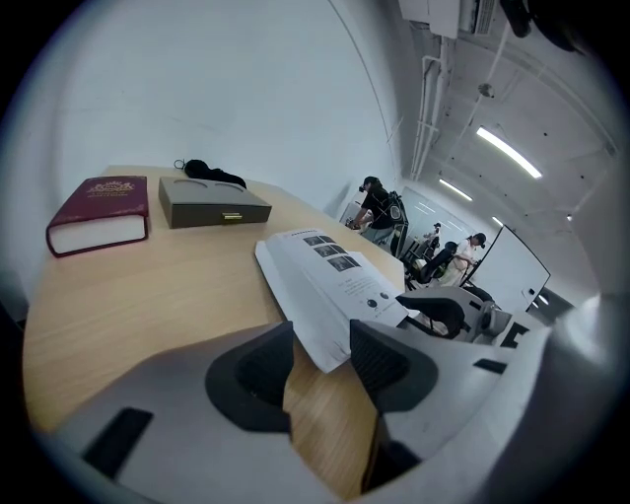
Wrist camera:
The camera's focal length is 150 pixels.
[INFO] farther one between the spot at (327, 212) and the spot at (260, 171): The spot at (327, 212).
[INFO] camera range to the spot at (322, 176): 5ft.
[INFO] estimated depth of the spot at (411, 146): 10ft.
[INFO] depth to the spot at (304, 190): 4ft.
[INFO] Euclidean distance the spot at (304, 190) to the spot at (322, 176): 1ft.
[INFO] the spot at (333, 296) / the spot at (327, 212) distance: 6ft.
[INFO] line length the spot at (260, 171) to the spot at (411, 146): 13ft.
